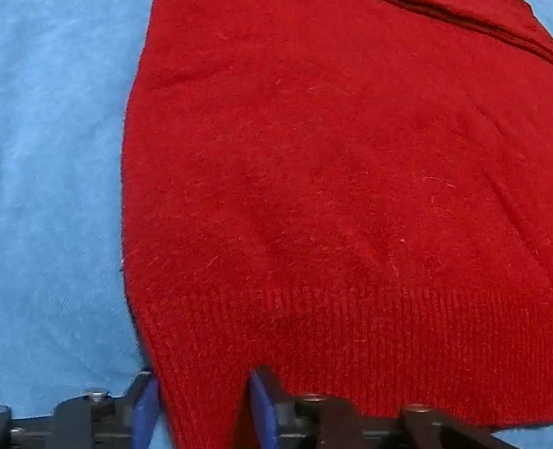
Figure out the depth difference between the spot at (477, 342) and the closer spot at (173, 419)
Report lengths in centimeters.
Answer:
4.2 cm.
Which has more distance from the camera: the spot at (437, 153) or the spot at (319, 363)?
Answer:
The spot at (437, 153).
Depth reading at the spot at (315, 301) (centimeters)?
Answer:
15.4 cm.
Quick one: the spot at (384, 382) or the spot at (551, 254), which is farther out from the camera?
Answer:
The spot at (551, 254).
